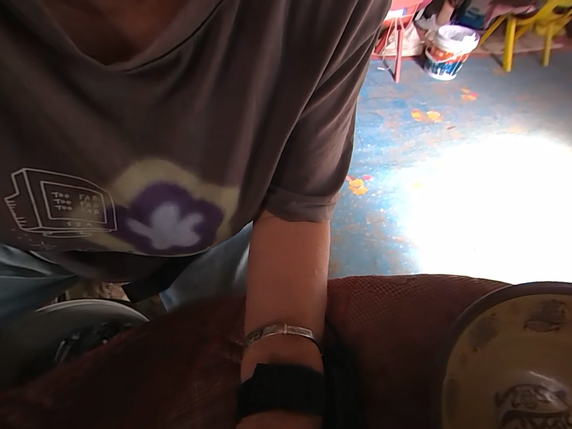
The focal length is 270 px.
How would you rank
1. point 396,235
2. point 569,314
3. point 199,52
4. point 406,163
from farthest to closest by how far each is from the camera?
point 406,163 > point 396,235 > point 569,314 > point 199,52

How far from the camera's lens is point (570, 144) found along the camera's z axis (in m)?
1.320

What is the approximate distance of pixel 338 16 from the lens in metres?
0.166

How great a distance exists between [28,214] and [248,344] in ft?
0.615

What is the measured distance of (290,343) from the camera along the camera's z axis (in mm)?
191

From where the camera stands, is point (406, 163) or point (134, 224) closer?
point (134, 224)

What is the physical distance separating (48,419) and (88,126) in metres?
0.224

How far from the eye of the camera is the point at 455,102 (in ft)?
4.401

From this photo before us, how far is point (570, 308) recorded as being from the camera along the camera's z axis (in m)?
0.187

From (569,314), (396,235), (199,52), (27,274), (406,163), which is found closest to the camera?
(199,52)

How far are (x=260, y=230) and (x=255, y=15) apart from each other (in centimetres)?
18.7

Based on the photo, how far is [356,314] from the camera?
0.789ft

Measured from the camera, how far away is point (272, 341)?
19.9 centimetres

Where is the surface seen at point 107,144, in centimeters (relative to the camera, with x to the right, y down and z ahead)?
(-11.7, -4.6, 17.7)

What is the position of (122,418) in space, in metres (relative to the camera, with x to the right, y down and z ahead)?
(-0.124, 0.155, 0.205)

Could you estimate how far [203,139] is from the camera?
0.198m

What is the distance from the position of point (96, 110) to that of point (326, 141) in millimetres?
164

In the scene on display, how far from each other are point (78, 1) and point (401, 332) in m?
0.290

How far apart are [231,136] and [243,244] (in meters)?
0.206

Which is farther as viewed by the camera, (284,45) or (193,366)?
(193,366)

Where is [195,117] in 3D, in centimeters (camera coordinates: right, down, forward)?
(-6.2, -6.7, 18.6)

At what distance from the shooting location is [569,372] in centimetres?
19.6

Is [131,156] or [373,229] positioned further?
[373,229]
